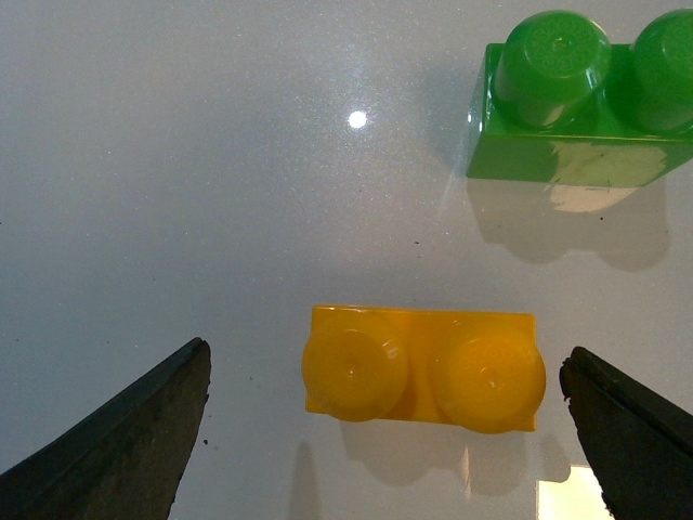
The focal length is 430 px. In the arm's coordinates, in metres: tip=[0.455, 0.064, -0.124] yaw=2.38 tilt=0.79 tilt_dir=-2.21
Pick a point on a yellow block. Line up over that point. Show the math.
Yellow block: at (422, 368)
Going straight down, the gripper lands at: (383, 356)
Error right in the picture ≈ 0.010 m
Error up in the picture ≈ -0.003 m
Picture right, in the arm's axes = (cos(yaw), sin(yaw)) = (cos(2.38), sin(2.38)) = (-0.724, 0.690)
Picture up, in the arm's axes = (-sin(yaw), cos(yaw)) = (-0.690, -0.724)
Move = error right × picture right + error up × picture up = 0.010 × (-0.724, 0.690) + (-0.003) × (-0.690, -0.724) = (-0.005, 0.009) m
Goal = tip + move = (0.455, 0.064) + (-0.005, 0.009) = (0.450, 0.073) m
Distance to move = √((-0.005)² + 0.009²) = 0.010 m
Lined up to begin with (within 0.02 m)? 0.010 < 0.02, so yes
